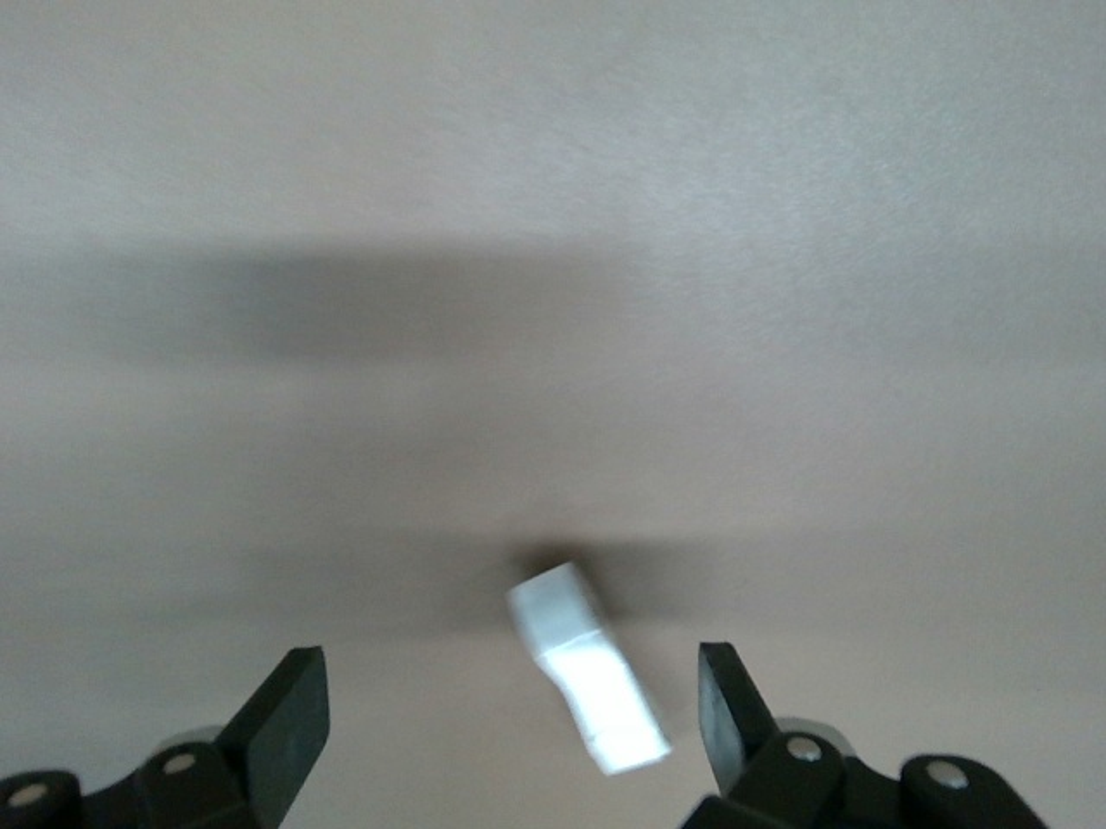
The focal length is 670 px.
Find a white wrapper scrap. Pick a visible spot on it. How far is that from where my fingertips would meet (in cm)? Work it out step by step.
Where the fingertips would meet: at (513, 660), depth ≈ 16.4 cm
White wrapper scrap: at (590, 686), depth ≈ 19.5 cm
Forward = object depth - fingertip depth = 19.5 - 16.4 = 3.1 cm
Right of the fingertips ≈ 2.0 cm
Down from the fingertips ≈ 1.9 cm
Straight-line distance = √(forward² + right² + down²) = √(3.1² + 2.0² + 1.9²) = 4.1 cm
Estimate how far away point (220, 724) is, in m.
0.220
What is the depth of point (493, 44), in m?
0.167
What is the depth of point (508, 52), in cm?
16.7
